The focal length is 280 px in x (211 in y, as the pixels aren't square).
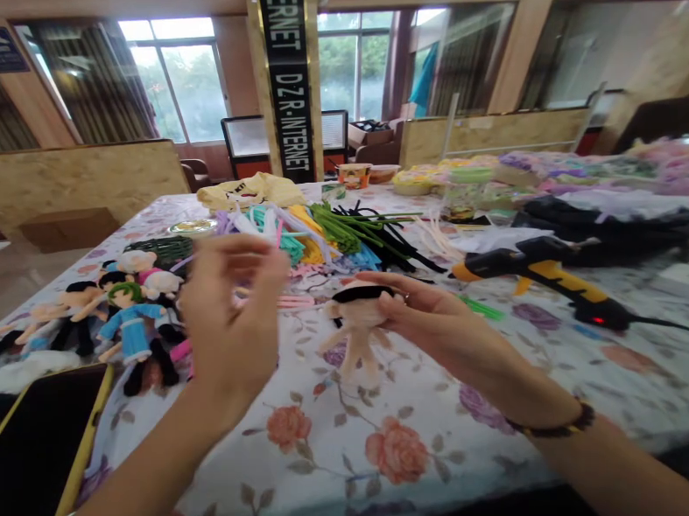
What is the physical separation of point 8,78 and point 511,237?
3089 mm

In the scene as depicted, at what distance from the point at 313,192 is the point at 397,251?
674 mm

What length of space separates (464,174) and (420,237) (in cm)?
21.1

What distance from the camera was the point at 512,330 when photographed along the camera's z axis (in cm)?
38.4

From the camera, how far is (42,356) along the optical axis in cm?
27.2

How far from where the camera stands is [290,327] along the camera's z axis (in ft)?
1.198

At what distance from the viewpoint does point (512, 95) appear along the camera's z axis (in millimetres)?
2531

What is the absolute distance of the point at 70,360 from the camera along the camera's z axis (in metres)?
0.283

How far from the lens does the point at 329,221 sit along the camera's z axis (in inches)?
21.99

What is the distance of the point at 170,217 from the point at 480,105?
3.199 m

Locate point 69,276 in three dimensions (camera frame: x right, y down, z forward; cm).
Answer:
(-56.5, 5.3, 48.5)

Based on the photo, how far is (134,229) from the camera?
0.716 metres

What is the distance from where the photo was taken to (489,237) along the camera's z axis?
55.8 cm

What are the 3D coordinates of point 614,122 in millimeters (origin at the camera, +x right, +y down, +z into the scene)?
(2611, -1807, 3206)

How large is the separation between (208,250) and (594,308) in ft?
1.464

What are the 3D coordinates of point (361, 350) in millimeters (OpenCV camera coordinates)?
(12, 113, 273)

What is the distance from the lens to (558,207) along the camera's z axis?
517 millimetres
